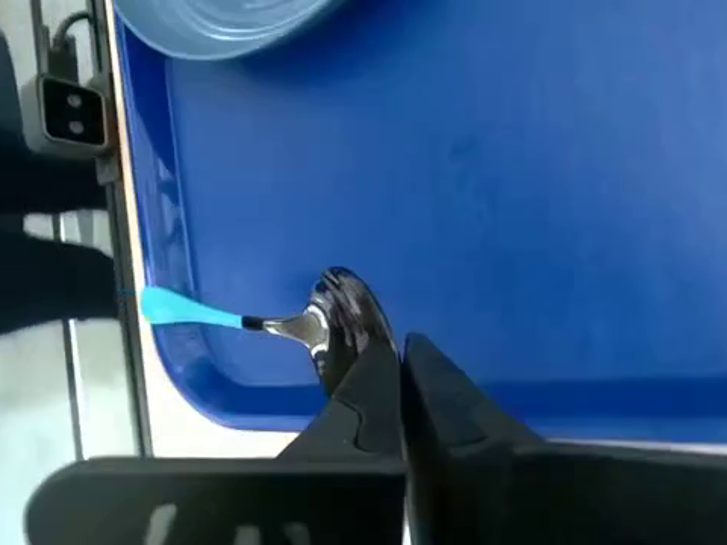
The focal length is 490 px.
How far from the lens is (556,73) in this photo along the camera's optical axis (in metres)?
0.216

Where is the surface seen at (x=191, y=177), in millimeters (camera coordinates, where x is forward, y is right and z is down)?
(321, -114, -63)

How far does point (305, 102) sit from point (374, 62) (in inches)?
1.80

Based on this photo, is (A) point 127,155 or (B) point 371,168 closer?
(B) point 371,168

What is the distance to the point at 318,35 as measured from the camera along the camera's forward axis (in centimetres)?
27.1

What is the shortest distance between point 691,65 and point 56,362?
1771 millimetres

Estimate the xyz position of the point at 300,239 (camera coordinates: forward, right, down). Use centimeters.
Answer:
(28.0, -3.6, -1.8)

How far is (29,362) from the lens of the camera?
5.248ft

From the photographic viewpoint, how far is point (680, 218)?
197 millimetres

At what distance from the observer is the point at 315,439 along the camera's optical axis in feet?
0.204

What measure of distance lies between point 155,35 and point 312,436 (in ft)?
0.976

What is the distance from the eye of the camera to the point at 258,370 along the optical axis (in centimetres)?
29.9

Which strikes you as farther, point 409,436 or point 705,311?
point 705,311

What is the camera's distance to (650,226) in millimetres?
202

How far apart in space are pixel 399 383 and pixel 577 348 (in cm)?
15.7

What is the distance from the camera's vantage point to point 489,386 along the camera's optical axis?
231 mm

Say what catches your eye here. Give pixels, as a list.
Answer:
- spoon [300, 321]
